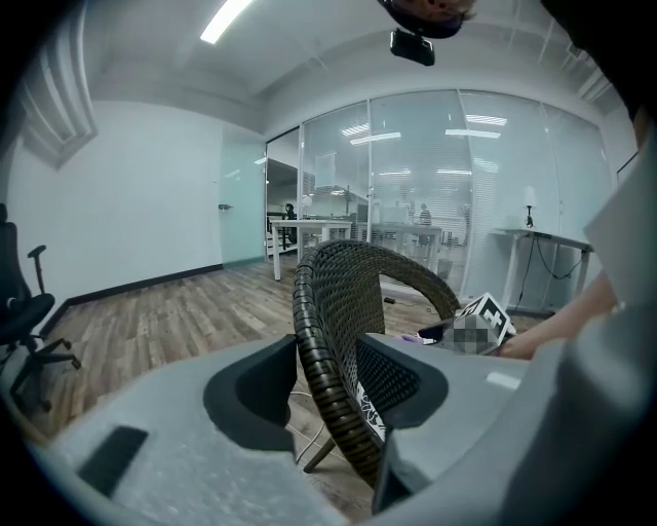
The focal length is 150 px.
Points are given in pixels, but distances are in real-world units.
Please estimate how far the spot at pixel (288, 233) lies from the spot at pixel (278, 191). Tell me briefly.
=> ~0.80 m
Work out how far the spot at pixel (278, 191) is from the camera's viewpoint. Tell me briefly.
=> About 2.54 m from the camera.
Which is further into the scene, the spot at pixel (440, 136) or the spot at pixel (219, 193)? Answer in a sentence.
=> The spot at pixel (219, 193) lies farther out.
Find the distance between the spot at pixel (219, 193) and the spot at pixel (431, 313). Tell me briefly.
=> Estimated: 2.87 m.
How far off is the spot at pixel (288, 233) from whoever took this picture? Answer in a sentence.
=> The spot at pixel (288, 233) sits about 2.89 m away.
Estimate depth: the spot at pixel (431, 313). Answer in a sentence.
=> I'd estimate 1.22 m.
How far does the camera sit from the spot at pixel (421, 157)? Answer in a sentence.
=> I'd estimate 1.29 m.
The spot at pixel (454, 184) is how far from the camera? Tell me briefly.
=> Looks like 1.20 m.
